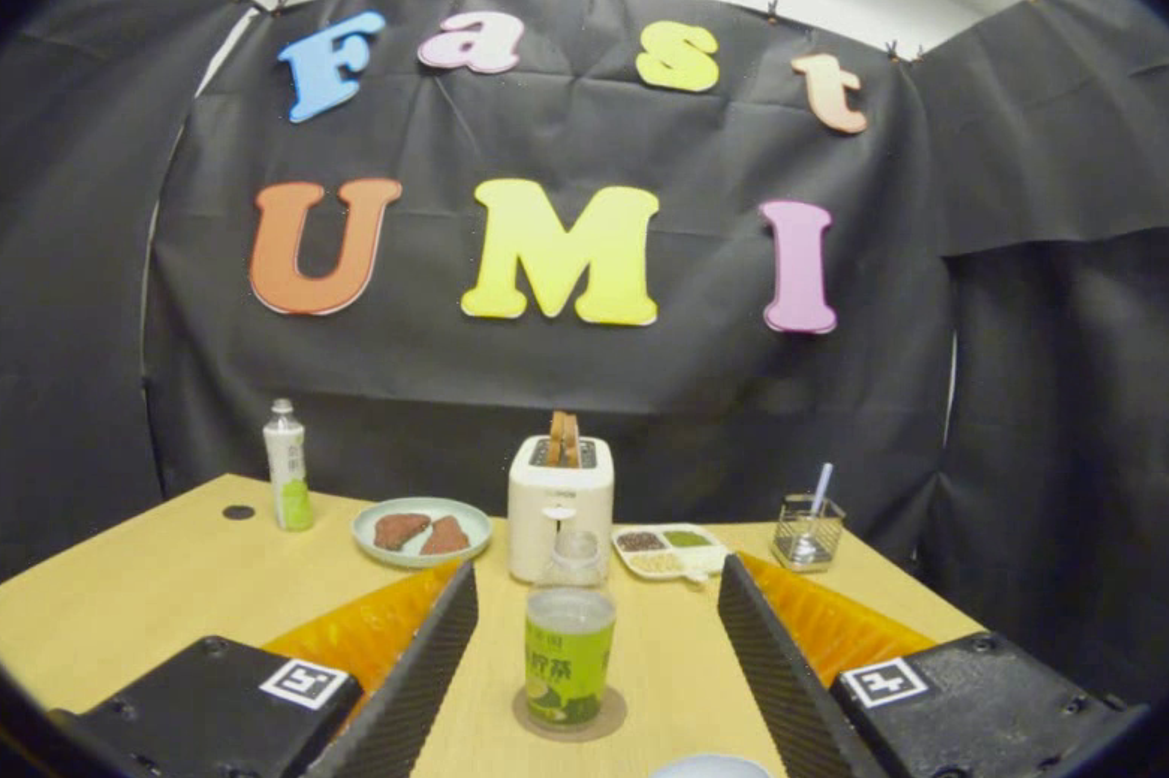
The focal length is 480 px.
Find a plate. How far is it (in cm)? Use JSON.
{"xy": [419, 504], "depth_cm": 68.7}
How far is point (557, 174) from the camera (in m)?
0.817
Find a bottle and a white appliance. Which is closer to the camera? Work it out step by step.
Bottle: pixel (566, 609), depth ≈ 26.5 cm
White appliance: pixel (553, 489), depth ≈ 50.7 cm
Compare the depths: 26.5 < 50.7
Closer: bottle
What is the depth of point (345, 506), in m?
0.685
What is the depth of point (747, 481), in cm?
84.5
